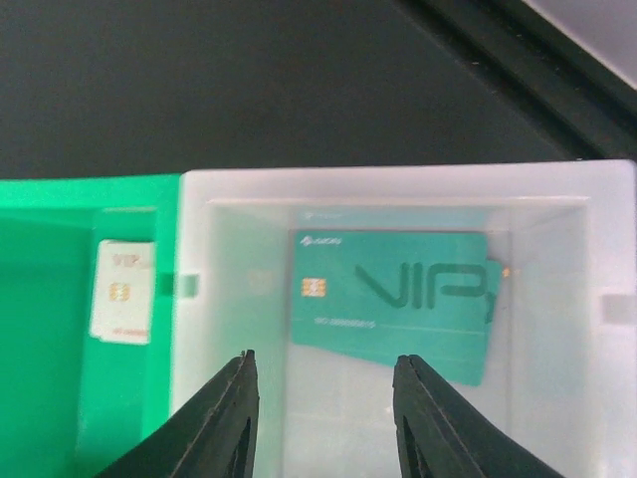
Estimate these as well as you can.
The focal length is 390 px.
Query: Which side of centre, right or left, is the only one the pale card @ (124, 289) is present in?
Result: left
Query: Shifting the teal credit card @ (393, 299) which way, right or left in the camera view, would widen the horizontal gap between it and the pale card @ (124, 289)?
Result: right
